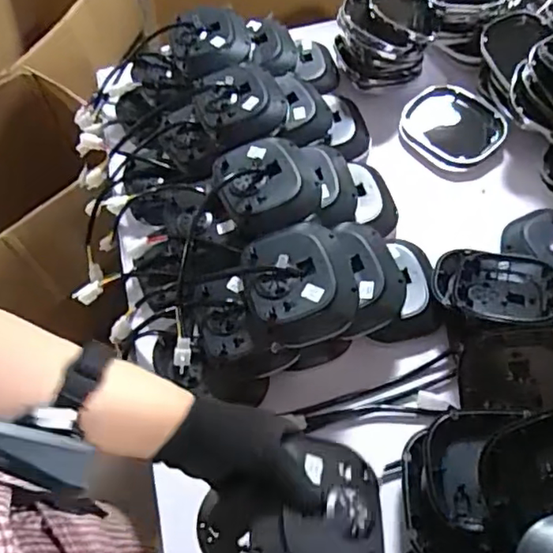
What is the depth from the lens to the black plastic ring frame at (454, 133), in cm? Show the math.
Opposite edges: (415, 95), (489, 158)
Real size across the line of sight ~ 14.6 cm
Apparent size = sqrt((489 - 415)**2 + (158 - 95)**2) = 97 px
Focal length ~ 570 px
Depth = focal length * real size / apparent size = 570 * 14.6 / 97 = 85.8 cm
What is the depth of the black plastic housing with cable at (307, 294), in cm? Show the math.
Opposite edges: (279, 231), (319, 343)
Real size across the line of sight ~ 13.0 cm
Apparent size = sqrt((319 - 279)**2 + (343 - 231)**2) = 119 px
Depth = focal length * real size / apparent size = 570 * 13.0 / 119 = 62.3 cm
